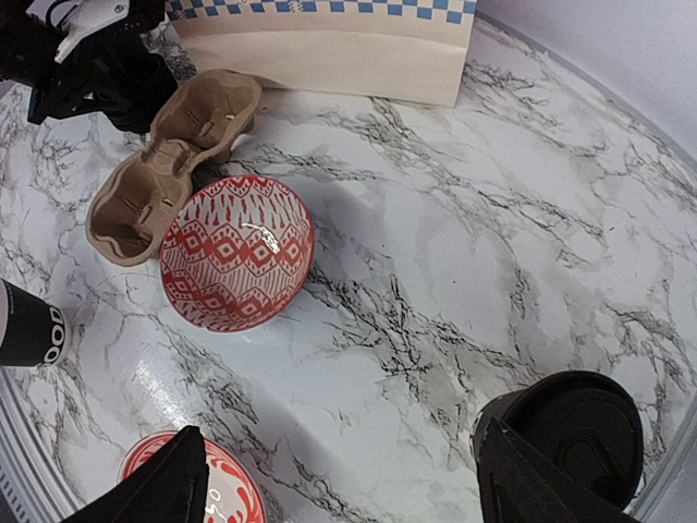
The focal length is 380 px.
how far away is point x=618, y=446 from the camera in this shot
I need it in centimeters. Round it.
It's roughly 13 cm from the lens.
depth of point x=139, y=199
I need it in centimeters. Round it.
Roughly 33 cm.
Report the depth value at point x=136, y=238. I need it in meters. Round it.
Looks like 0.33 m.
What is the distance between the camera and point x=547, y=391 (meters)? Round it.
Estimated at 0.15 m.
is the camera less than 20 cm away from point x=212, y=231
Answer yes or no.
No
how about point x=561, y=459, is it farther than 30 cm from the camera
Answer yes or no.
No
